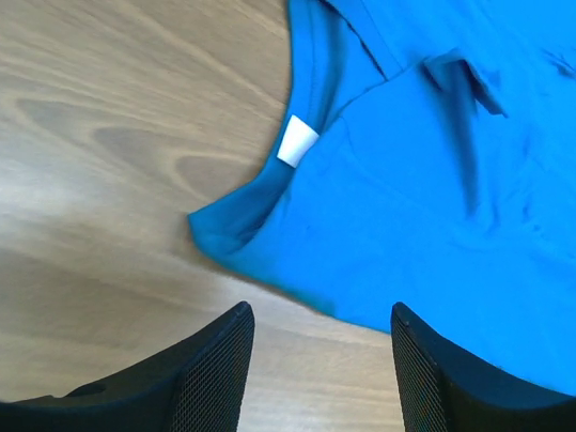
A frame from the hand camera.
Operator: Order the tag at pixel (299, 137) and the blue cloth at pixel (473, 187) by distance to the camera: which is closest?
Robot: The tag
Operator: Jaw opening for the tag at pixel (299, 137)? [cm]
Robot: 1.4 cm
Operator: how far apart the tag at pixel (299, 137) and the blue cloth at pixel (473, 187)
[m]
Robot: 0.144 m
